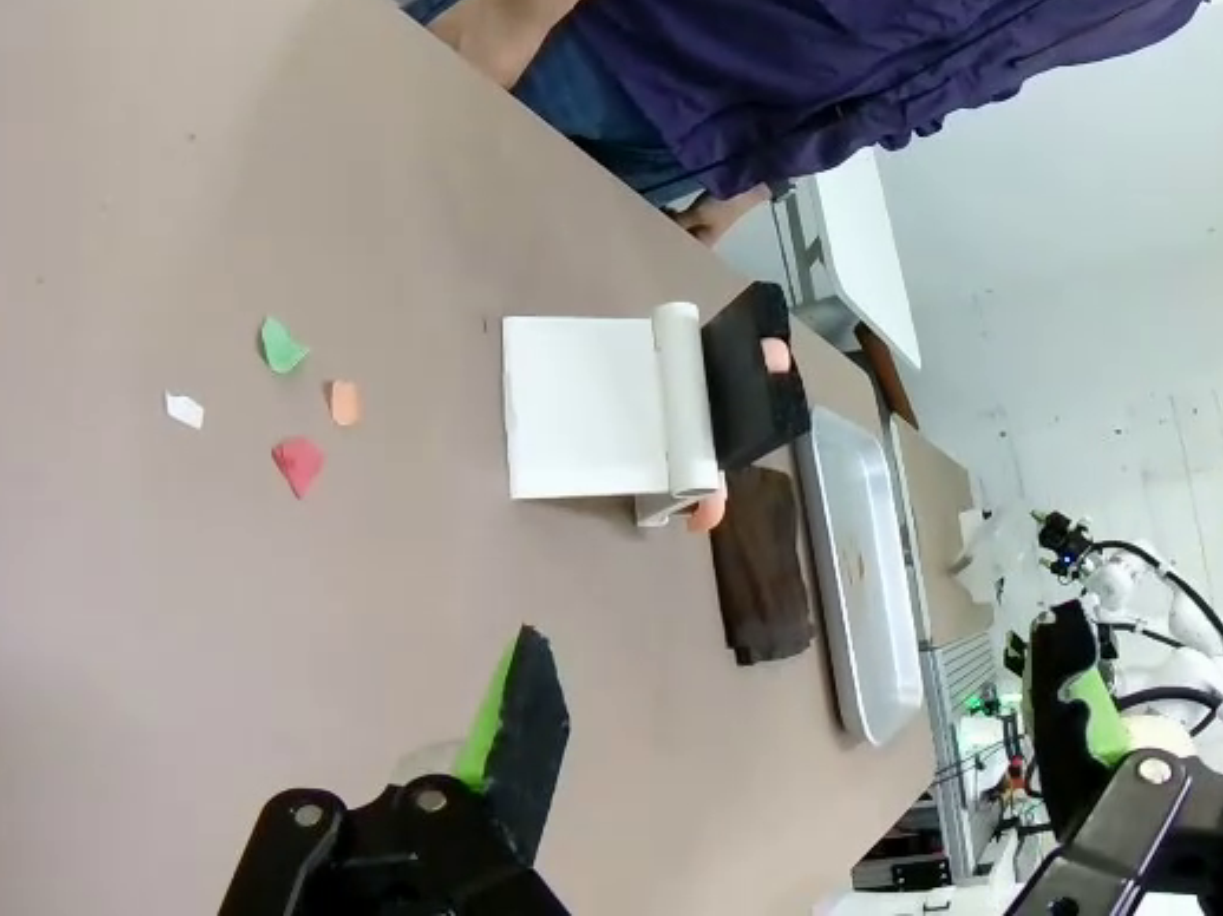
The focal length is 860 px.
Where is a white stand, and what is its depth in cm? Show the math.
Location: (607, 395)
Edges: (505, 428), (710, 410)
Size in the image = sqrt((710 - 505)^2 + (428 - 410)^2) = 206 px
Actual size: about 10.9 cm
Depth = focal length * actual size / size in the image = 860 * 10.9 / 206 = 45.5 cm
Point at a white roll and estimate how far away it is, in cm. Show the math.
Location: (674, 324)
Edges: (675, 302), (696, 497)
Size in the image = sqrt((696 - 675)^2 + (497 - 302)^2) = 196 px
Actual size: about 10.9 cm
Depth = focal length * actual size / size in the image = 860 * 10.9 / 196 = 47.8 cm
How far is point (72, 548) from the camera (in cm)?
20.9
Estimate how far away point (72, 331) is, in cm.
22.6
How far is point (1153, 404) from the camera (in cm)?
340.1
